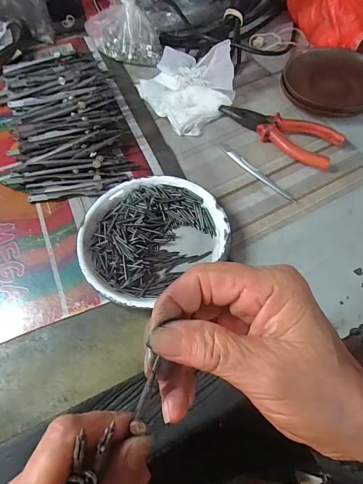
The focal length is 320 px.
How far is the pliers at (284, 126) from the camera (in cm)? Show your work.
Opposite edges: (219, 108), (345, 142)
True size across the line of sight ≈ 14.7 cm
Apparent size = √((345 − 219)² + (142 − 108)²) = 131 px
Depth = focal length × true size / apparent size = 320 × 14.7 / 131 = 35.9 cm
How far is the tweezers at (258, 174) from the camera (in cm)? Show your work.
Opposite edges: (220, 145), (292, 201)
True size across the line of sight ≈ 9.7 cm
Apparent size = √((292 − 220)² + (201 − 145)²) = 91 px
Depth = focal length × true size / apparent size = 320 × 9.7 / 91 = 34.1 cm
